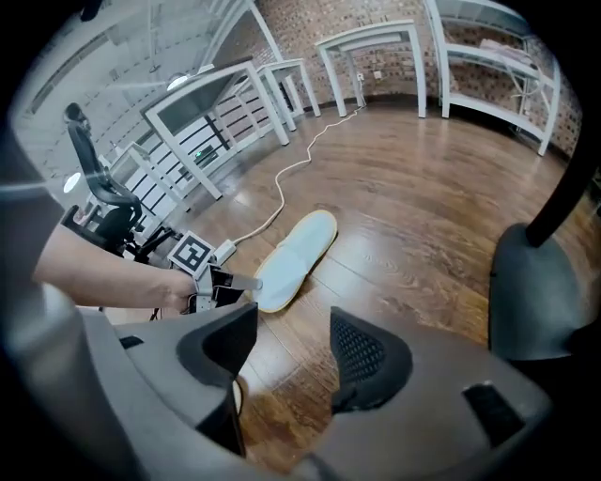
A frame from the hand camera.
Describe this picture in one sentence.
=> A wide-angle view from a gripper shows a light-coloured slipper on a wooden floor, with a person's hand holding another gripper-like device beside it and white-framed tables in the background.
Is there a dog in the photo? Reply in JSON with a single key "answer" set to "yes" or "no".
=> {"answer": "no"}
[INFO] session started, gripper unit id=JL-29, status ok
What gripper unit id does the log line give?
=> JL-29
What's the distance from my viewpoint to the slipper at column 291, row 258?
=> 0.349 meters
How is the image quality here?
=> The room is well lit, but the picture is a bit soft, with strong fisheye distortion and dark corners.
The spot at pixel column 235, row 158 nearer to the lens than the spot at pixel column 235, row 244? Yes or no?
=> No
